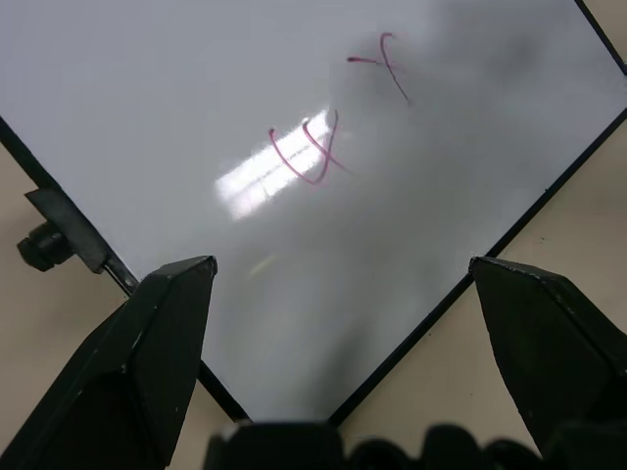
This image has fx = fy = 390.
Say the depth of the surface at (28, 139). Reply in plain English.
Around 13.9 centimeters.
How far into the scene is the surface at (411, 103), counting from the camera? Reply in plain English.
20.4 centimeters.
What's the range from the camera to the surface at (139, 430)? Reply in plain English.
That's 6.2 centimeters.
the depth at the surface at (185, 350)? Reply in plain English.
Around 7.9 centimeters.
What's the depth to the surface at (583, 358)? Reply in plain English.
The surface at (583, 358) sits about 6.3 centimeters away.
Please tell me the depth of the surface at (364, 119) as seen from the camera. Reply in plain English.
19.4 centimeters from the camera.
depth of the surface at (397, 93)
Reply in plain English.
Somewhere near 20.2 centimeters.
